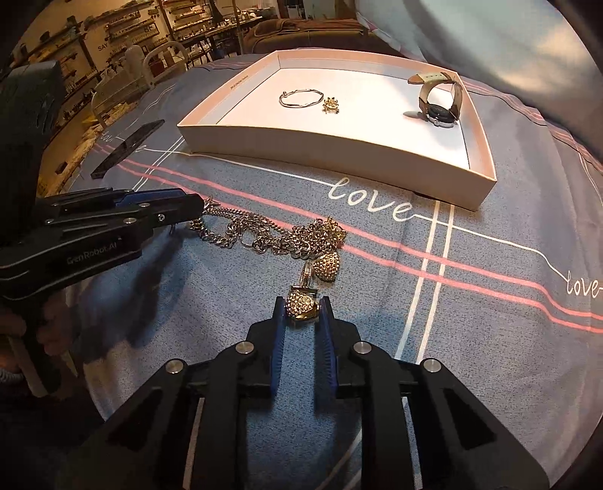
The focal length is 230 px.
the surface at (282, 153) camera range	18.8 cm
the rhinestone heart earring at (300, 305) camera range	11.9 cm
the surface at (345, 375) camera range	6.5 cm
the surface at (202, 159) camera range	21.9 cm
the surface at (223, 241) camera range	16.4 cm
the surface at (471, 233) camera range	14.1 cm
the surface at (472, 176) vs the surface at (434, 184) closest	The surface at (472, 176)
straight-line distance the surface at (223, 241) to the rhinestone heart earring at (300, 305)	8.0 cm
